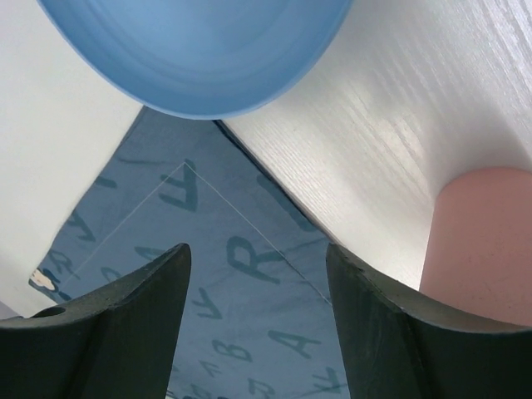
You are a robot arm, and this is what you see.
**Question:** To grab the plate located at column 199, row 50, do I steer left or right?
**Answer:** left

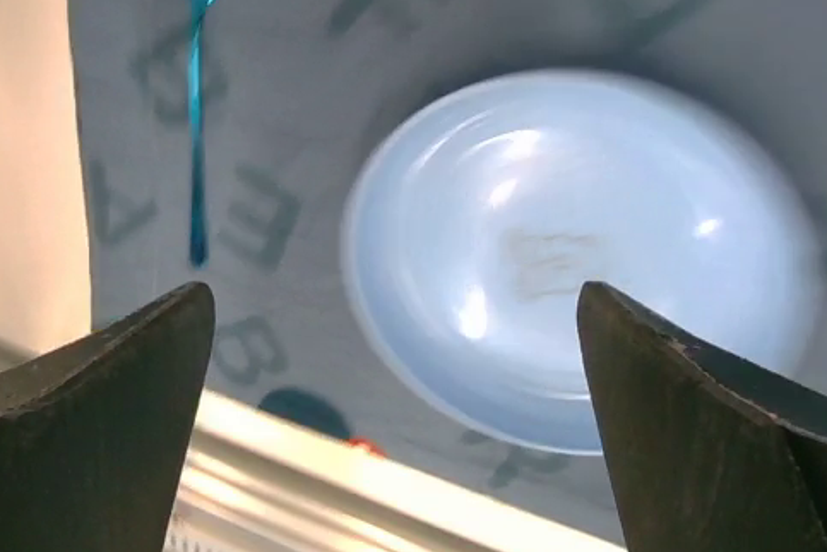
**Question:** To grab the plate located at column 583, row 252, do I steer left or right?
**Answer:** right

